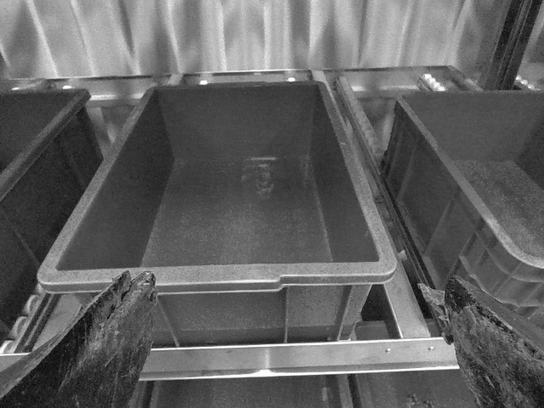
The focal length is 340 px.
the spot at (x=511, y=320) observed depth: 74 mm
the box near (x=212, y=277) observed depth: 311 mm
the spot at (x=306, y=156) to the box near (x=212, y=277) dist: 512 mm
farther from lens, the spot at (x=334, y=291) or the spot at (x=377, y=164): the spot at (x=377, y=164)
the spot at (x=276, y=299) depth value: 366 mm
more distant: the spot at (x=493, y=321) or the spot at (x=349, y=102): the spot at (x=349, y=102)
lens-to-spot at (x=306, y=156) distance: 772 mm
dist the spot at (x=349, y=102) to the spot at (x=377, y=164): 320 mm
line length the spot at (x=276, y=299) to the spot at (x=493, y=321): 300 mm
